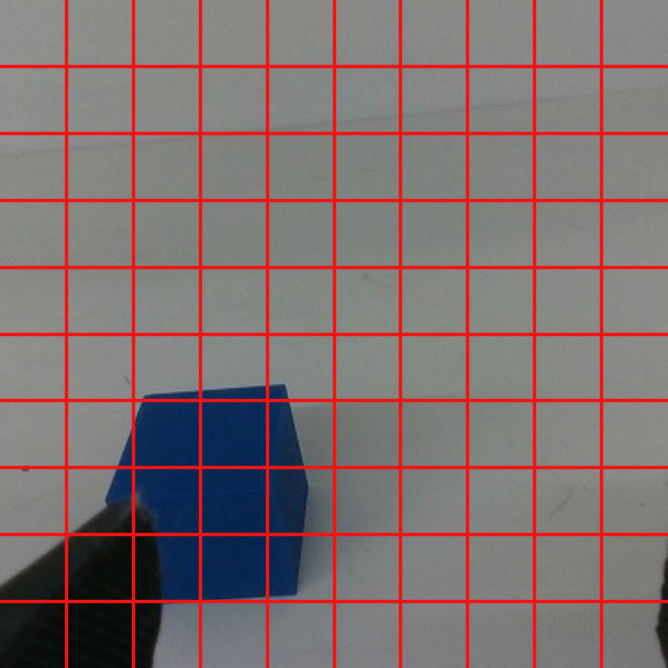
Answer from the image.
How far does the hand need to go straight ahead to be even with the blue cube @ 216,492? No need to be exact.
about 5 inches
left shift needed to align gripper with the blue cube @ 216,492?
yep
